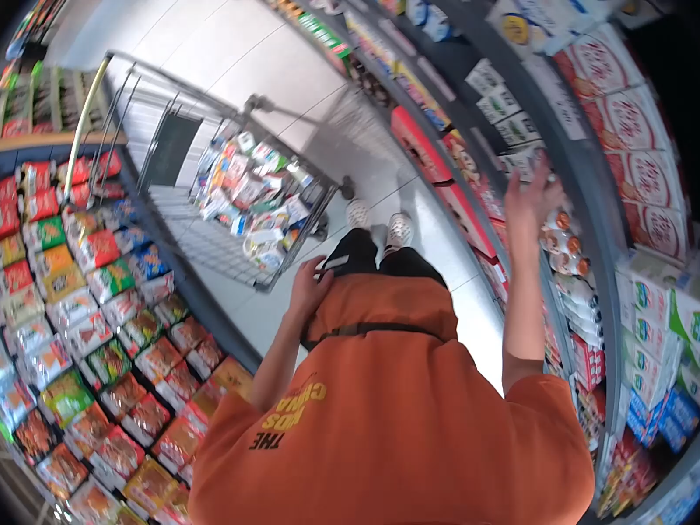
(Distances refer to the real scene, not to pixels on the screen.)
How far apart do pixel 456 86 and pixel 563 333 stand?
0.671m

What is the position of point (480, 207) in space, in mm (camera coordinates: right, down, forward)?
(408, -174, 766)

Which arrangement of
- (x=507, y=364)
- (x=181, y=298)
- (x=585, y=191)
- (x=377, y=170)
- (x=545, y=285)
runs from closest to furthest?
(x=585, y=191) → (x=507, y=364) → (x=545, y=285) → (x=377, y=170) → (x=181, y=298)

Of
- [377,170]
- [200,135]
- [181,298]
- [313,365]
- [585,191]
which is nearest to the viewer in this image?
[585,191]

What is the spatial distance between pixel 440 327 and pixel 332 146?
1099mm

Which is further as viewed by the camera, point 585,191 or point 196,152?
point 196,152

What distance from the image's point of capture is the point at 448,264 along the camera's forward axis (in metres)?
1.397

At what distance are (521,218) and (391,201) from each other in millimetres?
1001

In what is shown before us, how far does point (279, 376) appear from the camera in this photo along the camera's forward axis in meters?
0.434

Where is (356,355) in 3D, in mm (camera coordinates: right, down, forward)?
(8, 119, 334)

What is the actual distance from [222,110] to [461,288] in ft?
4.830

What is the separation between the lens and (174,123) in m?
0.657

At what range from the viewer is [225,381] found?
1347 mm

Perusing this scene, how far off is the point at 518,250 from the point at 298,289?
0.404m

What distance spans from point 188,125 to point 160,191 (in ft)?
3.755

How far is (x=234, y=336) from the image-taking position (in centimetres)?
167.5

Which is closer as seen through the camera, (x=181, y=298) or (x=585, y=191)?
(x=585, y=191)

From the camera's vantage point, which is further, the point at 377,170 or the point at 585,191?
the point at 377,170

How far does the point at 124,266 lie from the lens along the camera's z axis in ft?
3.785

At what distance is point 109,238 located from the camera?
1.118 meters

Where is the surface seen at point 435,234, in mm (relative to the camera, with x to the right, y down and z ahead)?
(437, -146, 1339)

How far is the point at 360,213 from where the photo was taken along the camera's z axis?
1285 millimetres

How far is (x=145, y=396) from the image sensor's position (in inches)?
37.14
